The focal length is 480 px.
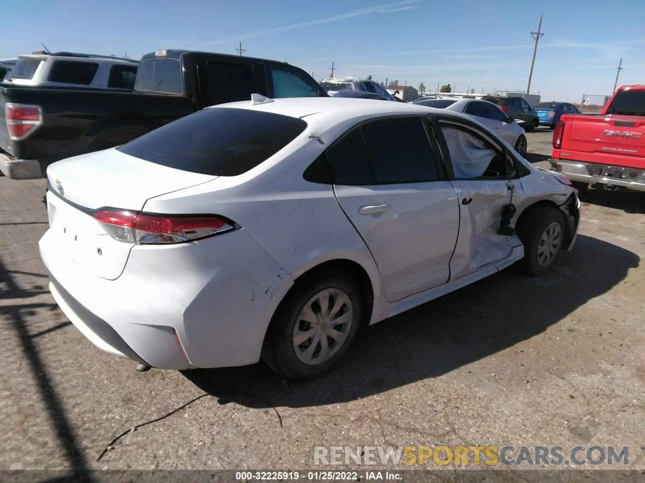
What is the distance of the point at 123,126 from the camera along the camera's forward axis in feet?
18.0

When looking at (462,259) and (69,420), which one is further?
(462,259)

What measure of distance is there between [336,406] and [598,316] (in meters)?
2.54

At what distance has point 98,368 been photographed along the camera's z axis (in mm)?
2963

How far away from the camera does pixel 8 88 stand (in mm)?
4746

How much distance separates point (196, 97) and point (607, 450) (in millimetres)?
5643

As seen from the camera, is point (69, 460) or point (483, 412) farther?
point (483, 412)

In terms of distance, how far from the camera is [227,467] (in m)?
2.28

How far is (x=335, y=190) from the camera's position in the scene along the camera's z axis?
2805mm

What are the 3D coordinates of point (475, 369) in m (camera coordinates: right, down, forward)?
(1.00, 0.83, 3.15)

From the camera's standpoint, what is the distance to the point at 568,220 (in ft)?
16.0

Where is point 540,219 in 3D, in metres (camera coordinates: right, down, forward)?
(2.02, -0.21, 4.48)

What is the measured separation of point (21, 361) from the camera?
9.78 feet

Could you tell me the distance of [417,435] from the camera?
8.36ft

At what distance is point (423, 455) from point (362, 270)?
1077 mm

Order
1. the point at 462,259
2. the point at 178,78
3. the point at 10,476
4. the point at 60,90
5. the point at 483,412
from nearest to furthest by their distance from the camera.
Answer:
the point at 10,476
the point at 483,412
the point at 462,259
the point at 60,90
the point at 178,78

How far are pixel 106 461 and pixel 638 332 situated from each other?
12.3 ft

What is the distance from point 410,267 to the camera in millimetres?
3248

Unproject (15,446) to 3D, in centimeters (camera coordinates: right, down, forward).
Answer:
(-148, 99, 232)

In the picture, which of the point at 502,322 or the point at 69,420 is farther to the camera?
the point at 502,322

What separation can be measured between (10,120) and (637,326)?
5.97 metres

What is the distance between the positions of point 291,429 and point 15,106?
430cm

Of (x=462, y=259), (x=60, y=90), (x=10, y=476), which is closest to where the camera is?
(x=10, y=476)
